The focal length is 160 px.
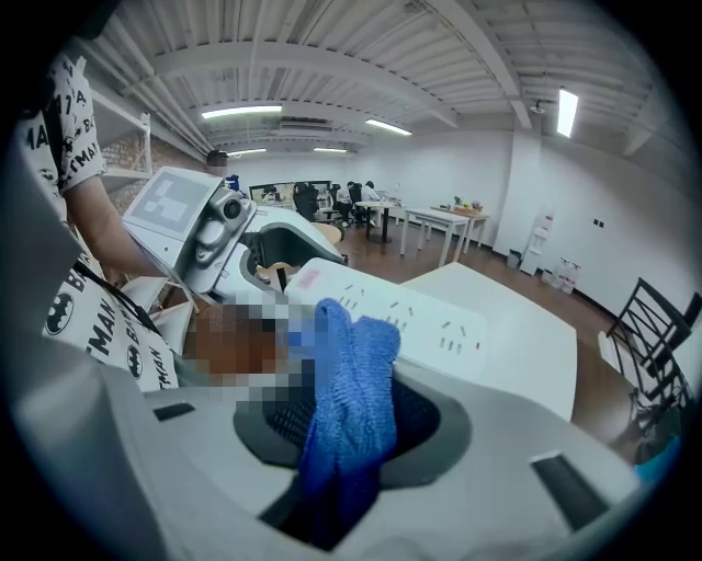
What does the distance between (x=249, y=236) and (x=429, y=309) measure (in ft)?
0.569

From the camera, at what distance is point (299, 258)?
0.191m

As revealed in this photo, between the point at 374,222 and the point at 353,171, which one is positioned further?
the point at 353,171

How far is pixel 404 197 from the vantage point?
4404 millimetres

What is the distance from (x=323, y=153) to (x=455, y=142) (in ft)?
14.418

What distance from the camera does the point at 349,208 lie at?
13.727ft

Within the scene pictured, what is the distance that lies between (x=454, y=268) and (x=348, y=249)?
2481 millimetres

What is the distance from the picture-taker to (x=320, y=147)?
194.51 inches

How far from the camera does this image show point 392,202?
3328 millimetres

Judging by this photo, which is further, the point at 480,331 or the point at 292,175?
the point at 292,175

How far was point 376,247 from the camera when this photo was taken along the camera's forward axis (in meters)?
3.144

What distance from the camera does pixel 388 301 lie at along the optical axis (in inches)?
4.95

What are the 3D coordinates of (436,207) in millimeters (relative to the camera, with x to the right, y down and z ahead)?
(1874, -1581, 3330)

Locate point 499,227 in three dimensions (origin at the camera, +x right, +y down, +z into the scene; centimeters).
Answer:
(290.6, -99.9, 255.6)

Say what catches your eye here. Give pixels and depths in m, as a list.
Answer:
- strip (412, 327): 0.110 m
- cloth (348, 407): 0.056 m

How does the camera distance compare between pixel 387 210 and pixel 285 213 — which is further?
pixel 387 210

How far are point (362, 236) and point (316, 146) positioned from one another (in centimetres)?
418.4

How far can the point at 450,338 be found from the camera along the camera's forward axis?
0.098 metres
